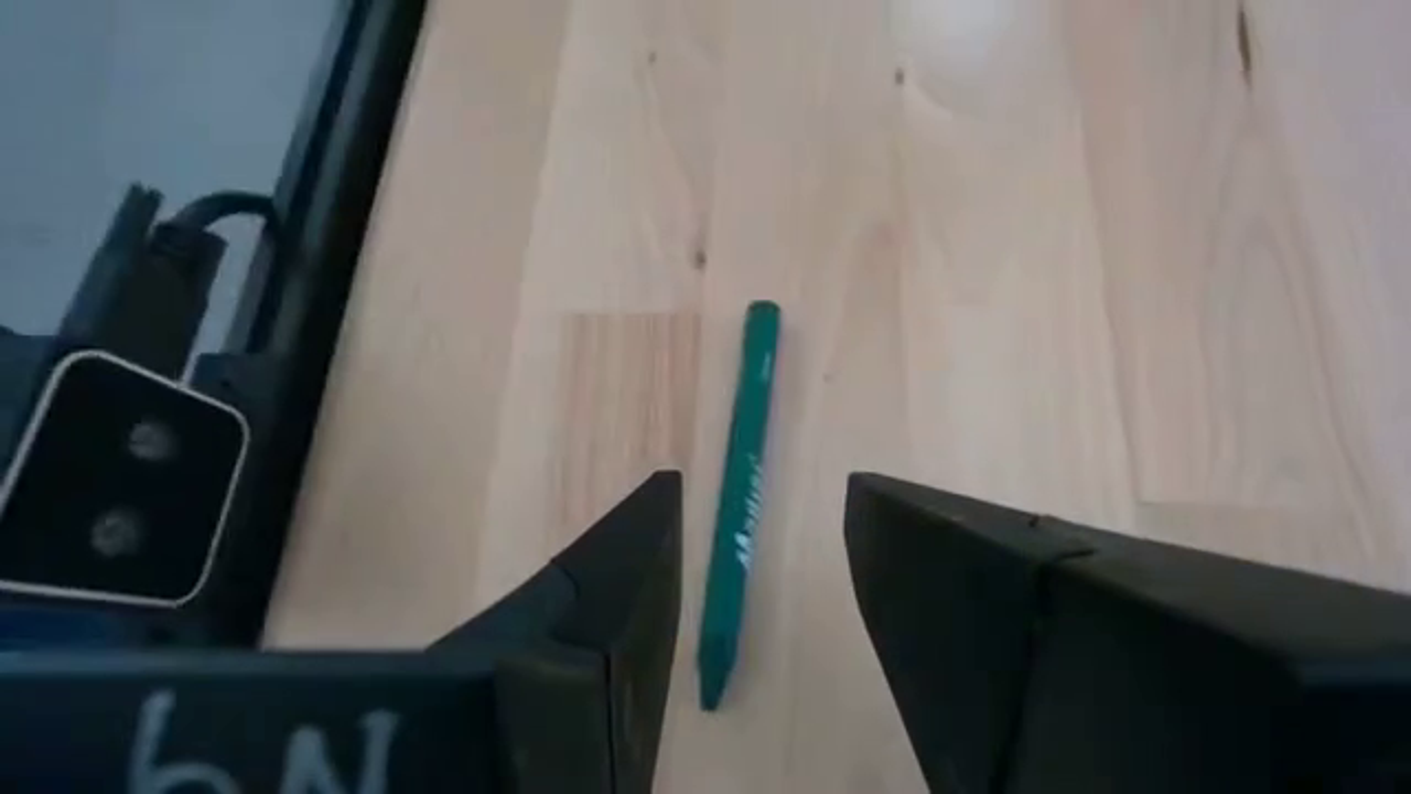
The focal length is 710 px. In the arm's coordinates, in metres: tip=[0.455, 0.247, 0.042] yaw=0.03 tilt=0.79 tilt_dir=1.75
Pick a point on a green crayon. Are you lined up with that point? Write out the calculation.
Green crayon: at (739, 499)
Going straight down, the gripper lands at: (783, 569)
Error right in the image ≈ -0.009 m
Error up in the image ≈ 0.014 m
Image right, in the arm's axes = (cos(yaw), sin(yaw)) = (cos(0.03), sin(0.03)) = (1.000, 0.030)
Image up, in the arm's axes = (-sin(yaw), cos(yaw)) = (-0.030, 1.000)
Move = error right × image right + error up × image up = -0.009 × (1.000, 0.030) + 0.014 × (-0.030, 1.000) = (-0.009, 0.014) m
Target = tip + move = (0.455, 0.247) + (-0.009, 0.014) = (0.446, 0.261) m
Distance to move = √((-0.009)² + 0.014²) = 0.017 m
Lined up (within 0.02 m)? 0.017 < 0.02, so yes
